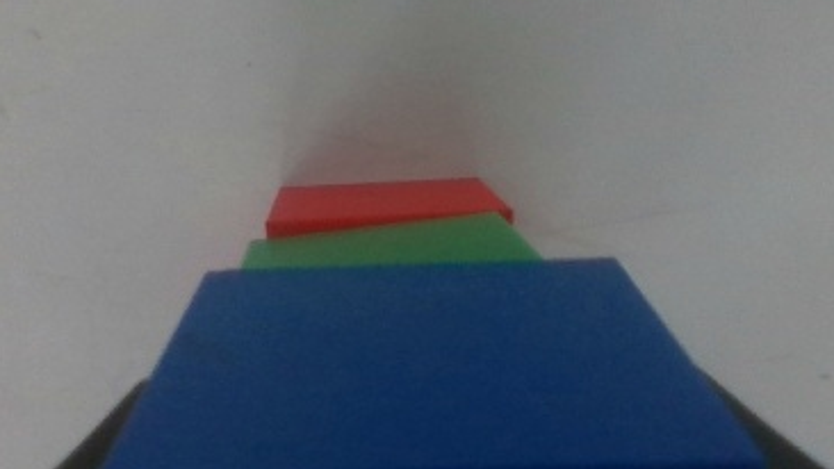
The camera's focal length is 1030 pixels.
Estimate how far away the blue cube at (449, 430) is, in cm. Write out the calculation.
Actual size ~ 6.0 cm
Endpoints: (124, 430), (739, 430)
Apparent size = 739 - 124 = 615 px
Depth = focal length * actual size / apparent size = 1030 * 6.0 / 615 = 10.0 cm
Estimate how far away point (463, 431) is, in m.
0.106
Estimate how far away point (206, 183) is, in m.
0.255
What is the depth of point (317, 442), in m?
0.103
